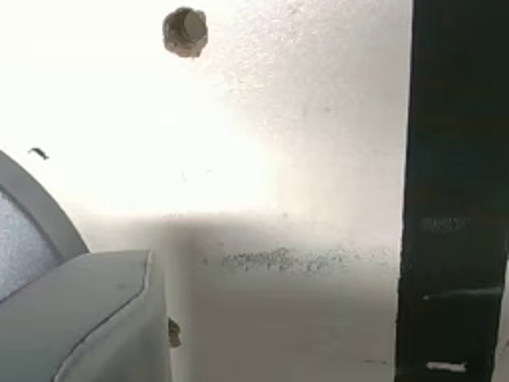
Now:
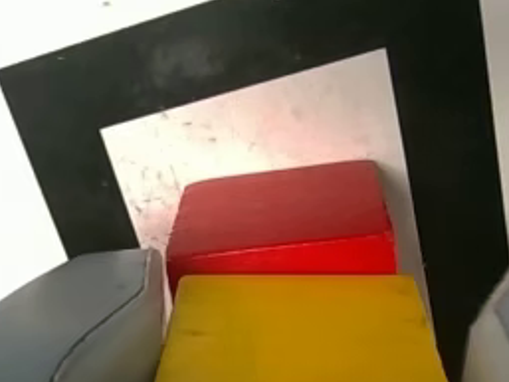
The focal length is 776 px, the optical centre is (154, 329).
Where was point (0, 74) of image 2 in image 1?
out of view
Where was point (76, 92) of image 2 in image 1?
out of view
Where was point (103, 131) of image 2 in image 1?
out of view
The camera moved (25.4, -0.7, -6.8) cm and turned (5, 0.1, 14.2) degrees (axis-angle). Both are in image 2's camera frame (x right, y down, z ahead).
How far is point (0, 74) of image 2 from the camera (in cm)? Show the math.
In image 1: out of view, so can't triangulate
Depth by eye ≈ 16.5 cm
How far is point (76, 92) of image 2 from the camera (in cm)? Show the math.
In image 1: out of view, so can't triangulate
Depth by eye ≈ 16.5 cm
